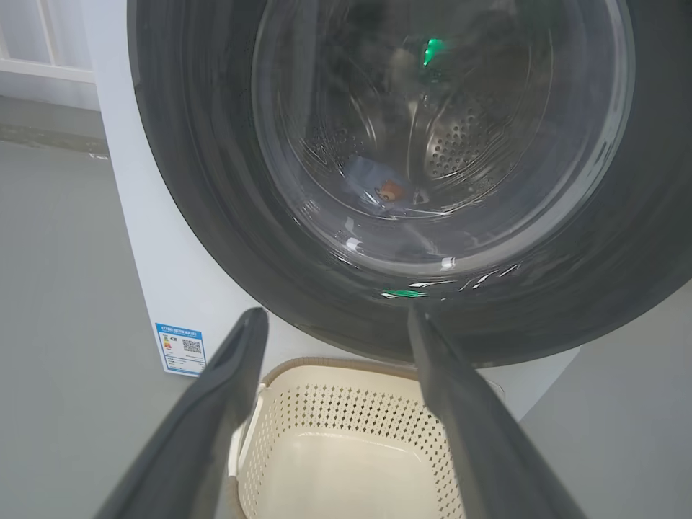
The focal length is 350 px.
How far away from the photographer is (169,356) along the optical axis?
20.25 inches

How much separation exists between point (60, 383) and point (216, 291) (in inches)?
12.54

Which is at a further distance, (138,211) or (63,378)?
(63,378)

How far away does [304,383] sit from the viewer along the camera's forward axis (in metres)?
0.475

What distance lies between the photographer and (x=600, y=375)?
0.694 m

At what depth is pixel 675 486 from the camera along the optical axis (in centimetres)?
51.8

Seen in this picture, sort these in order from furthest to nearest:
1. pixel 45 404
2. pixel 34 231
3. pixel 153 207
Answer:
pixel 34 231
pixel 45 404
pixel 153 207

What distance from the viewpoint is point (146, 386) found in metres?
0.534

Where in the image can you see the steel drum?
(456, 137)

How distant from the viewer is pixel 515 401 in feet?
1.679

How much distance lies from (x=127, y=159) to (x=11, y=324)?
46.6 centimetres

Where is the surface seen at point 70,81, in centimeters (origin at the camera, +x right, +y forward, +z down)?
(-83.1, 101.1, -53.6)

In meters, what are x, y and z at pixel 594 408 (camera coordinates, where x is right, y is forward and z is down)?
(0.452, 0.624, 0.272)

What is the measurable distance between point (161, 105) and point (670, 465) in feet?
2.826

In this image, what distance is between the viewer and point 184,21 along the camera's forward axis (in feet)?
0.807

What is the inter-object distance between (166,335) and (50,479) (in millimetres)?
211

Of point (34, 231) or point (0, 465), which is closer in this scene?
point (0, 465)

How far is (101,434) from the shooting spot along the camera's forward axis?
1.534ft
